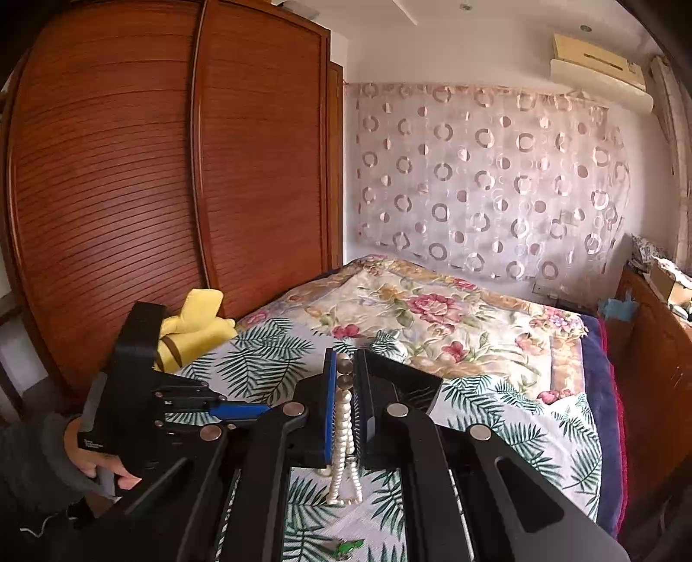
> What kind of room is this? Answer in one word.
Bedroom
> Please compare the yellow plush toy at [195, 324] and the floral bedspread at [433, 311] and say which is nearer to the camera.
yellow plush toy
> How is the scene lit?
Soft, fairly even indoor light
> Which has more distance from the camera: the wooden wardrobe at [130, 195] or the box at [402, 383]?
wooden wardrobe
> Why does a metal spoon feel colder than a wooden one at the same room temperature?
Metal conducts heat away from your hand faster than wood does.
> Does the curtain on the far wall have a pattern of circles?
Yes, the curtain is covered in circles and rings.
